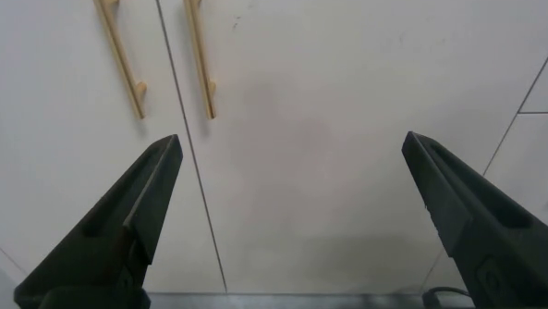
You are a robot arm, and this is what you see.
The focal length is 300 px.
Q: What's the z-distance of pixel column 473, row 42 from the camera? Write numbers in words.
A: twenty-nine centimetres
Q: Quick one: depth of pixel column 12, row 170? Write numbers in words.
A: thirty-nine centimetres
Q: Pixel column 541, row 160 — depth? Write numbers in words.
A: forty centimetres
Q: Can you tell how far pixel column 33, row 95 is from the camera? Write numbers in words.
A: thirty-two centimetres
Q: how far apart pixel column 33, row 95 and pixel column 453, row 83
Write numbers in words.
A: forty-six centimetres
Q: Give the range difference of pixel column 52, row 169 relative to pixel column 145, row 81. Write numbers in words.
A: seven centimetres
